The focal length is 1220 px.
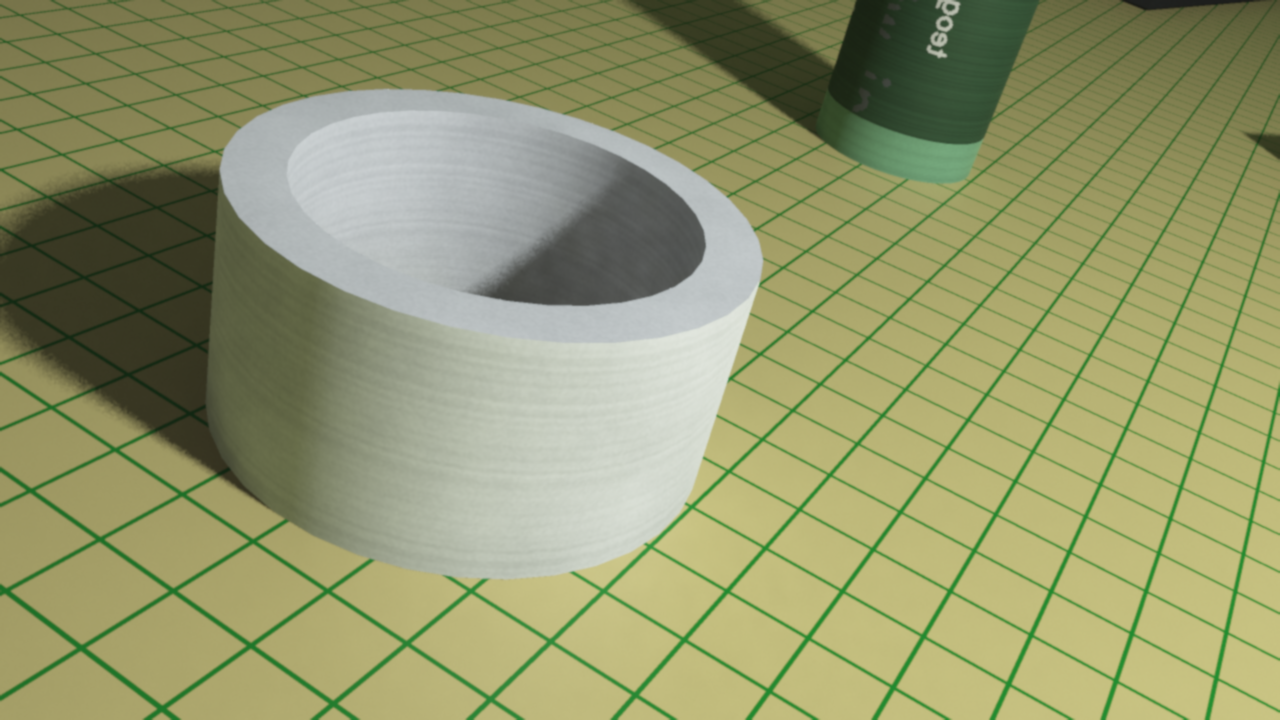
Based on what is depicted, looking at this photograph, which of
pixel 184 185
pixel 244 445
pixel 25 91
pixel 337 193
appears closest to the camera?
pixel 244 445

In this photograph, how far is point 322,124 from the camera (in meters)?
0.229

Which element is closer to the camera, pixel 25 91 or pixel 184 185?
pixel 184 185

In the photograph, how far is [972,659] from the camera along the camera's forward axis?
21.8 centimetres

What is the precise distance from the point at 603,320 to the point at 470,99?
88mm

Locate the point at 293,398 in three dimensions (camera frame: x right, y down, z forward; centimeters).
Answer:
(-5.5, 0.6, 19.5)

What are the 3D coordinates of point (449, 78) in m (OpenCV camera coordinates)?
(-0.063, -0.093, 0.402)

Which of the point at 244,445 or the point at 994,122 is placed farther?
the point at 994,122

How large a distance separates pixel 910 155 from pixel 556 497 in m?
0.261

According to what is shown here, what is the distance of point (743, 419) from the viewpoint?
0.267m

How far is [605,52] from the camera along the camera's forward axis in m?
0.464

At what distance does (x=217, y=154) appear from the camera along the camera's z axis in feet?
1.036

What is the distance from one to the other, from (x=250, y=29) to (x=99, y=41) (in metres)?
0.051

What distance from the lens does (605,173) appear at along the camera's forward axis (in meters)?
0.254

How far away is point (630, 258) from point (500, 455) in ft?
0.250

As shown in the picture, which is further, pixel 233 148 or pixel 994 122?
pixel 994 122

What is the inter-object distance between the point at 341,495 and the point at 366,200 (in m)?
0.075

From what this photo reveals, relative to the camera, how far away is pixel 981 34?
0.398 m

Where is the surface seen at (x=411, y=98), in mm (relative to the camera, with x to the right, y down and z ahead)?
(-47, -54, 250)

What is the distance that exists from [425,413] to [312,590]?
0.035 m

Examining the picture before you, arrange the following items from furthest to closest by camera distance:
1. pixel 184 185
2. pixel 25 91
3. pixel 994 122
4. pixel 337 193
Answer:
pixel 994 122 > pixel 25 91 > pixel 184 185 > pixel 337 193

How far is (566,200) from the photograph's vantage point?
0.260m

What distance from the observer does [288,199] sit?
20.1 centimetres
